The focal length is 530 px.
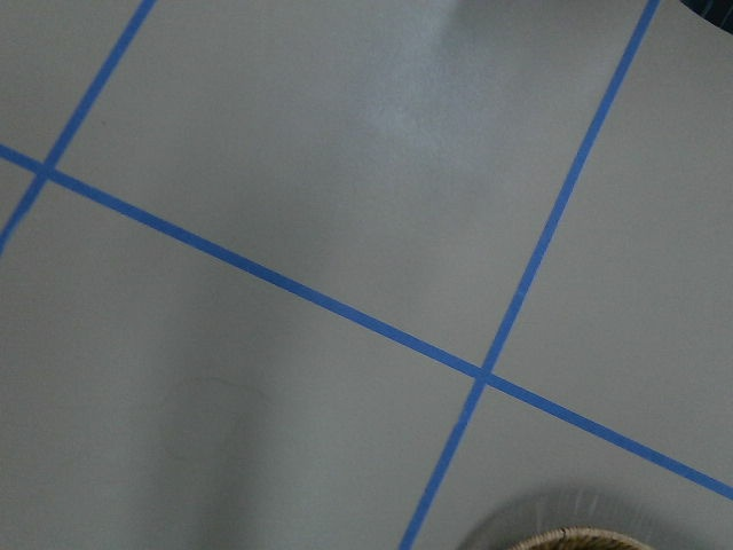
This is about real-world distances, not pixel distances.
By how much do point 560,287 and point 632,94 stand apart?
0.636 ft

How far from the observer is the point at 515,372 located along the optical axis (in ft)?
1.49

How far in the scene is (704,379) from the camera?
472 millimetres

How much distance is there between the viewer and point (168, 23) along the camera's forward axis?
1.459 ft

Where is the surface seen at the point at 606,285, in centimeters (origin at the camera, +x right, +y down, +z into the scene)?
(21.3, 1.1, 46.9)

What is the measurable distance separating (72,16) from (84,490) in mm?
383

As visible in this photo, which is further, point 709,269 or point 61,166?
point 709,269

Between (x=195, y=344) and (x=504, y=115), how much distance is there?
0.33 meters

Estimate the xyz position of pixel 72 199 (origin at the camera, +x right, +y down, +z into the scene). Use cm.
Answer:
(-23.6, -5.9, 42.3)

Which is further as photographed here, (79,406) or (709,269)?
(709,269)

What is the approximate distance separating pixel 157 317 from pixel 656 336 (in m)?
0.43

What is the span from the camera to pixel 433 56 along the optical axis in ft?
1.54

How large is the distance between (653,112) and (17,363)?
584 millimetres

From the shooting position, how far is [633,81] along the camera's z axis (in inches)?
19.21

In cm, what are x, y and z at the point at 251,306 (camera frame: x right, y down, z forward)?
(-9.4, 2.7, 43.2)

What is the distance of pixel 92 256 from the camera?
1.383 feet

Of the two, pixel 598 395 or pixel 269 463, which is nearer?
pixel 269 463

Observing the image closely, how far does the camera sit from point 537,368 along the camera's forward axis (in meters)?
0.46

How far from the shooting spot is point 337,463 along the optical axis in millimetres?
430

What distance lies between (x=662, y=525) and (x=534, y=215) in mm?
291

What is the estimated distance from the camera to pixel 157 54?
0.44m
